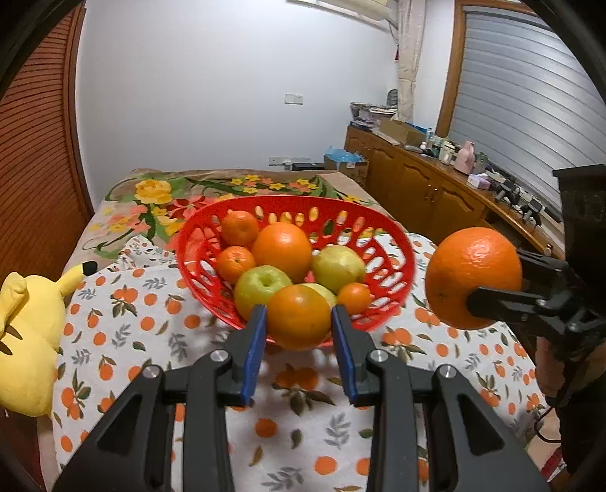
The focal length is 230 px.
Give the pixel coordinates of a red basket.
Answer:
[394,242]

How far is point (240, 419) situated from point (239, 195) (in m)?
1.032

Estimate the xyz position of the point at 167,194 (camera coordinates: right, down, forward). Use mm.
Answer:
(-648, -277, 974)

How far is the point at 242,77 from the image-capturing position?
1.445m

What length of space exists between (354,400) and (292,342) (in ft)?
0.152

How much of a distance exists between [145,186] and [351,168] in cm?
151.2

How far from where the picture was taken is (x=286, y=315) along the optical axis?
0.348ft

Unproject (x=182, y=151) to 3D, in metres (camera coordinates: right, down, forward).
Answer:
(-1.009, -0.851, 1.679)

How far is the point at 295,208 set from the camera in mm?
332

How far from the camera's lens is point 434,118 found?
148.6 centimetres

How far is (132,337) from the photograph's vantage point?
20.8 cm

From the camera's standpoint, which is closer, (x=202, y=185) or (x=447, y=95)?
(x=202, y=185)

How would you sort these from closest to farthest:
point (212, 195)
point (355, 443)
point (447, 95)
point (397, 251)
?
point (355, 443)
point (397, 251)
point (212, 195)
point (447, 95)

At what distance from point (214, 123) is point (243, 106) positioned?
280 millimetres

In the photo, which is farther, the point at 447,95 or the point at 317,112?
the point at 317,112

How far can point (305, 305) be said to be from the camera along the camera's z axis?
0.355ft

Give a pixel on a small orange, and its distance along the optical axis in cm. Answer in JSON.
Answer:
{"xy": [298, 317], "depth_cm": 10.5}

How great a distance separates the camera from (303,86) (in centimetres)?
165.4

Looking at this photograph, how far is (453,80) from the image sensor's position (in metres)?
1.170
